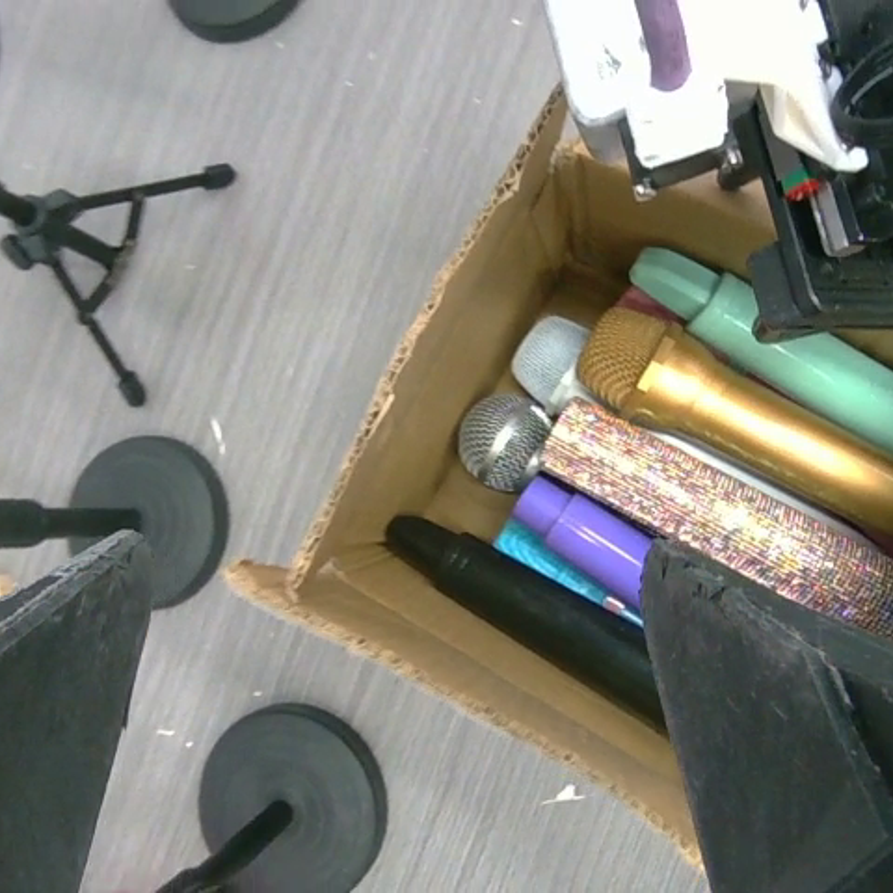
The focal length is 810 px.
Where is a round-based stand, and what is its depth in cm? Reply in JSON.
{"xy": [151, 475], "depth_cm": 49.9}
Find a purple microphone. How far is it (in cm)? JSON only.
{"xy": [583, 531], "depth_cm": 36.8}
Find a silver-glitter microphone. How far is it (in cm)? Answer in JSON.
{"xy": [506, 426], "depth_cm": 40.5}
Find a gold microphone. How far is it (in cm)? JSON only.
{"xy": [650, 371], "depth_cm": 35.2}
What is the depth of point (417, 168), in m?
0.489
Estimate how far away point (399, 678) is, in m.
0.463
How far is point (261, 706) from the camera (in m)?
0.484
